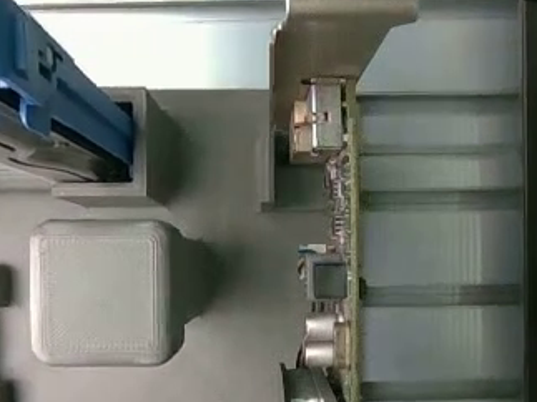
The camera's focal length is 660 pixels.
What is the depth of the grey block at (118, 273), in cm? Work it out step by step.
Real size ≈ 2.9 cm
Edges: (118, 220), (118, 366)
Size in pixels = 366 − 220 = 146 px
Depth = focal length × real size ÷ size in pixels = 660 × 2.9 ÷ 146 = 13.1 cm
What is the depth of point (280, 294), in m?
0.27
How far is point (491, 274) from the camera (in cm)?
27.2
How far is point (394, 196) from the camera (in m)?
0.27
